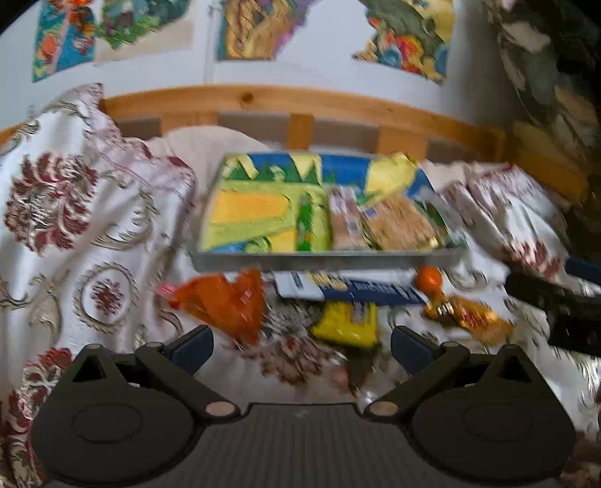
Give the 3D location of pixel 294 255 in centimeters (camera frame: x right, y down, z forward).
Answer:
(-0.9, -0.7, 30.5)

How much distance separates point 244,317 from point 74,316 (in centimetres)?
15.5

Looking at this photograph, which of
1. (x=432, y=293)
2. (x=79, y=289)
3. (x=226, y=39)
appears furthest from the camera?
(x=226, y=39)

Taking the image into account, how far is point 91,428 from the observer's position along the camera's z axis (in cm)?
4.1

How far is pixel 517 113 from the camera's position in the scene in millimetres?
535

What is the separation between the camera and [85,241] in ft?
0.835

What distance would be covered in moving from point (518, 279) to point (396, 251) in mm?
175

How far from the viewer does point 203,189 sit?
0.429m

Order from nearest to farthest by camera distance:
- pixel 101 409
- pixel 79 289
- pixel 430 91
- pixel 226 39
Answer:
pixel 101 409
pixel 79 289
pixel 226 39
pixel 430 91

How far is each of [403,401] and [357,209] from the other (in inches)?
12.85

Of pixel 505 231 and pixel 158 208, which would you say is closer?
pixel 158 208

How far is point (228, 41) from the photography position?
1.408 feet

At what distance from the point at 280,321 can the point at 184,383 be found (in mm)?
201

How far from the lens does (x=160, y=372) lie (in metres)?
0.070

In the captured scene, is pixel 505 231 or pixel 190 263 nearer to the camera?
pixel 190 263

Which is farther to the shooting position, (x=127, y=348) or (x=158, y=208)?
(x=158, y=208)

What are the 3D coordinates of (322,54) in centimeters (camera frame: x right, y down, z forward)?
(4.1, -43.7, 47.0)

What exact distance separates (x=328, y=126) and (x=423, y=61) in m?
0.300

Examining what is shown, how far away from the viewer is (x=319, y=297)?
252mm

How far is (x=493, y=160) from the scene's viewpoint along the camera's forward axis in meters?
0.555

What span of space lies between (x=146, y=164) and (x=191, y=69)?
270 millimetres

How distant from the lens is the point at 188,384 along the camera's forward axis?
0.222ft

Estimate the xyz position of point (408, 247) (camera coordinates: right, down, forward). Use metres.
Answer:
(0.131, -0.016, 0.327)
